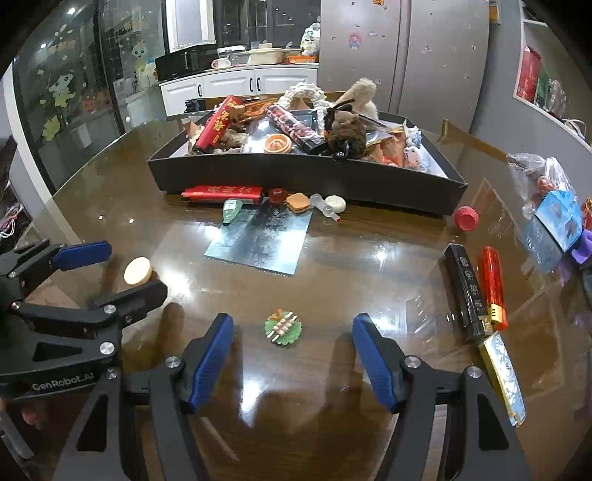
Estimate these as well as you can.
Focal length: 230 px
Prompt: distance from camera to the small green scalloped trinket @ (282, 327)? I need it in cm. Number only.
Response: 12.1

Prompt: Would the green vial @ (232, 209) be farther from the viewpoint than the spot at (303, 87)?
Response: No

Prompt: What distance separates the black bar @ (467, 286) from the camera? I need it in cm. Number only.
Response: 12.6

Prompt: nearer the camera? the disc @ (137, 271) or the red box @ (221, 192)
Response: disc

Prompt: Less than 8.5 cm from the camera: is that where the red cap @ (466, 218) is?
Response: No

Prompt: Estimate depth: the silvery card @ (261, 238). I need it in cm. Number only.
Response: 17.4

